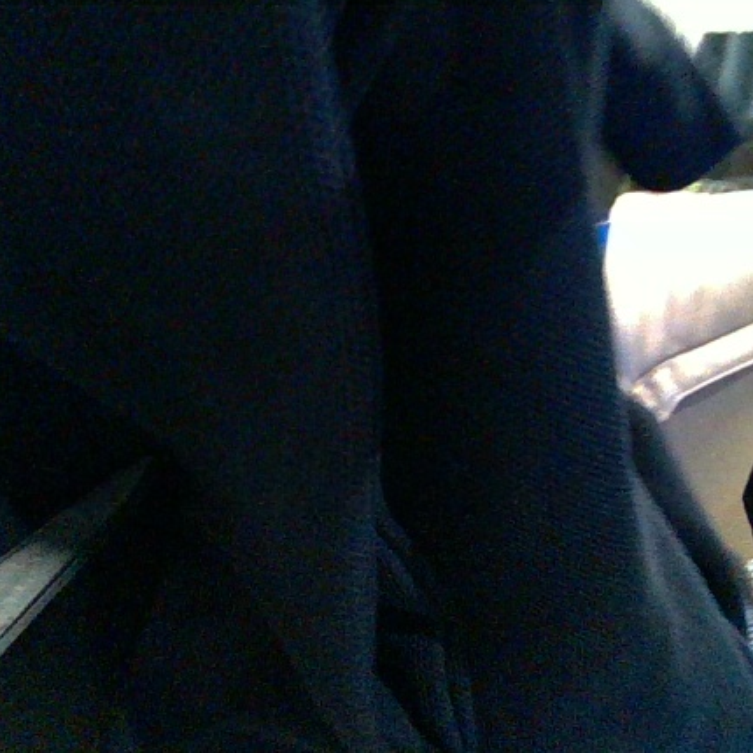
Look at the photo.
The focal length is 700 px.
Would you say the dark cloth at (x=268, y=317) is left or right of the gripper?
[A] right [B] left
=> [B]
